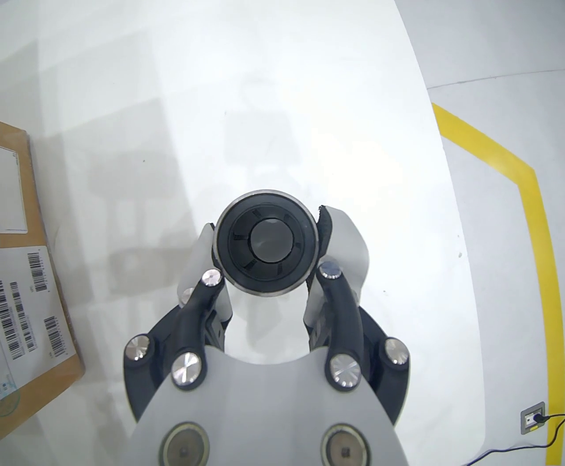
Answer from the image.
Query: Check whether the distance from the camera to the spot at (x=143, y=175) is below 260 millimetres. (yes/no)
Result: yes
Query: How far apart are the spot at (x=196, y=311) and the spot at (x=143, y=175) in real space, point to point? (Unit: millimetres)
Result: Estimated: 150 millimetres.
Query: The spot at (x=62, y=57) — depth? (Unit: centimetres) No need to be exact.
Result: It's 18 centimetres away.
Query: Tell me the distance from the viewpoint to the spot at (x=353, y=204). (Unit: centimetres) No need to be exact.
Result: Maybe 17 centimetres.
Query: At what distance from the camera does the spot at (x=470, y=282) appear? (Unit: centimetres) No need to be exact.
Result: Approximately 16 centimetres.
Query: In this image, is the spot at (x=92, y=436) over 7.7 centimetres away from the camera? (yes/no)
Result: yes
